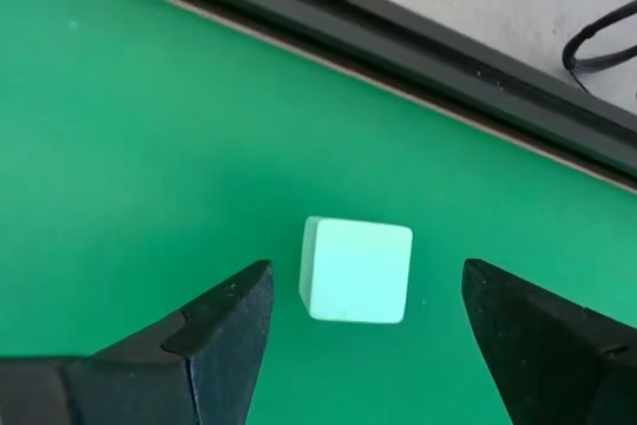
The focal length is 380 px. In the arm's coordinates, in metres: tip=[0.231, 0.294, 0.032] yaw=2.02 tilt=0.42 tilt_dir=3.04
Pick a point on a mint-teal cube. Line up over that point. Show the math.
Mint-teal cube: pixel (356, 270)
Going straight down, the gripper lands at: (363, 280)
Error right in the image ≈ -0.002 m
Error up in the image ≈ 0.003 m
Image right, in the arm's axes = (cos(yaw), sin(yaw)) = (cos(2.02), sin(2.02)) = (-0.434, 0.901)
Image up, in the arm's axes = (-sin(yaw), cos(yaw)) = (-0.901, -0.434)
Move = error right * image right + error up * image up = -0.002 * (-0.434, 0.901) + 0.003 * (-0.901, -0.434) = (-0.002, -0.003) m
New position = tip + move = (0.231, 0.294) + (-0.002, -0.003) = (0.229, 0.291) m
Distance to move = sqrt((-0.002)^2 + (-0.003)^2) = 0.004 m
Lined up to begin with (within 0.02 m)? 0.004 < 0.02, so yes
